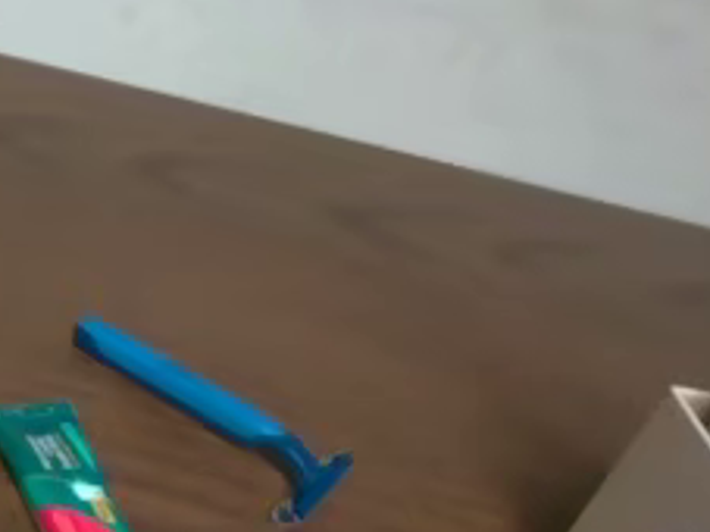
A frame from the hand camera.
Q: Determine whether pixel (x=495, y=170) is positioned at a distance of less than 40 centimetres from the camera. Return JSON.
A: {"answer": false}
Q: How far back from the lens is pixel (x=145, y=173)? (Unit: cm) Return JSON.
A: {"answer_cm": 51.8}
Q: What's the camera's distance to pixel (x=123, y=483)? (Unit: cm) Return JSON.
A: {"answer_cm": 33.5}
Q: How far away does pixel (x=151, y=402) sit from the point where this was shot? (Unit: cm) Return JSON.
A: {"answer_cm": 37.4}
